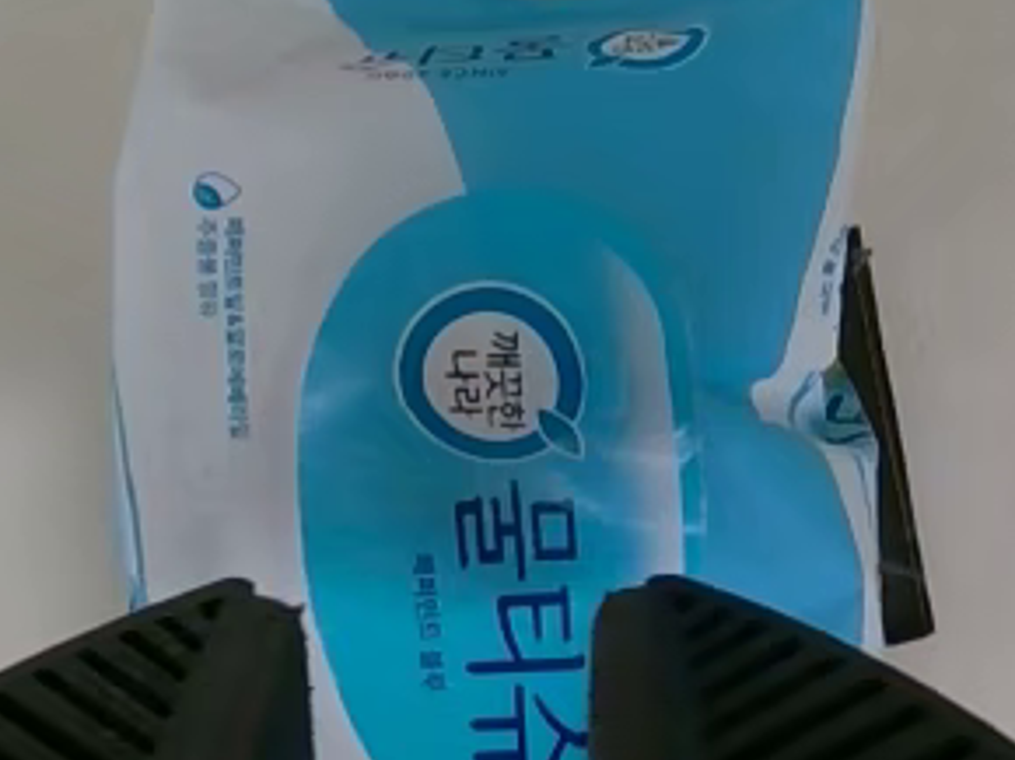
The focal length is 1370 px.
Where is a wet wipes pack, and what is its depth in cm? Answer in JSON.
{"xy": [582, 208], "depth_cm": 13.3}
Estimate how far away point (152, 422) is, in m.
0.137
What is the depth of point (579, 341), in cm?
13.1
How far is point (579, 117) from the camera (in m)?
0.135
